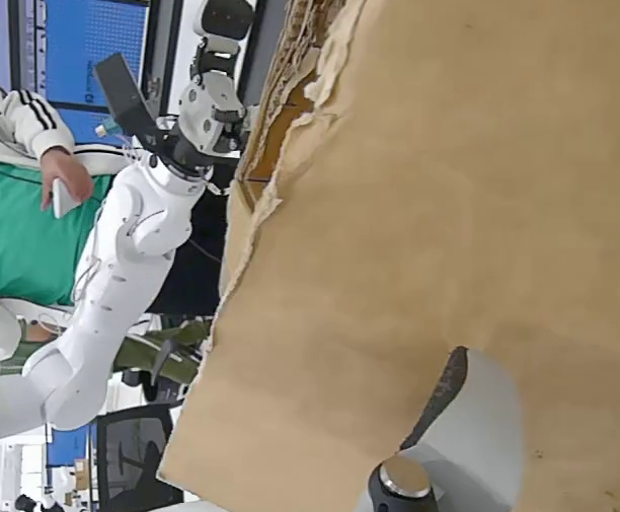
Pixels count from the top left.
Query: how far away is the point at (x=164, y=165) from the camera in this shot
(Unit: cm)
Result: The camera depth at the point at (x=164, y=165) is 51.7 cm.
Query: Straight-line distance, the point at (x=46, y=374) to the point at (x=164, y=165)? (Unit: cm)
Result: The point at (x=46, y=374) and the point at (x=164, y=165) are 34.8 cm apart.
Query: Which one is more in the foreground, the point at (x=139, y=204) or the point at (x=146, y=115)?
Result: Out of the point at (x=139, y=204) and the point at (x=146, y=115), closest to the camera is the point at (x=146, y=115).
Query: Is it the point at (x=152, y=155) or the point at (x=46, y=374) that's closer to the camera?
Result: Of the point at (x=46, y=374) and the point at (x=152, y=155), the one nearer the lens is the point at (x=152, y=155).
